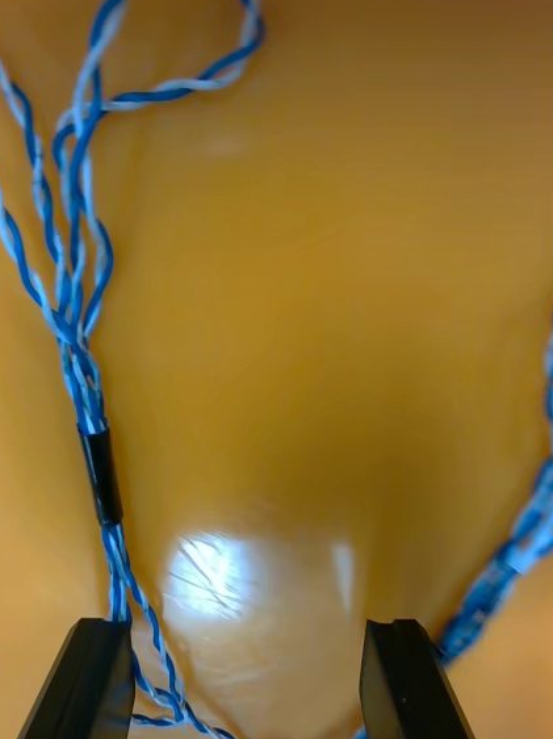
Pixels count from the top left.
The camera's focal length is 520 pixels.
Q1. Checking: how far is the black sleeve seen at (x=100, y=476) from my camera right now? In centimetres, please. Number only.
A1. 9.2

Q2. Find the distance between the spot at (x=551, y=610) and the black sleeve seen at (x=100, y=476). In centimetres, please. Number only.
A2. 9.4

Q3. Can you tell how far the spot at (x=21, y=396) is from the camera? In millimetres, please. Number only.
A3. 92

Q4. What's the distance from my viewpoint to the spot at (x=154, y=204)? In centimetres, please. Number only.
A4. 8.1

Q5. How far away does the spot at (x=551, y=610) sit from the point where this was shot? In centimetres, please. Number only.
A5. 10.6

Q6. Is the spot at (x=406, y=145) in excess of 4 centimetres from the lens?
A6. Yes.

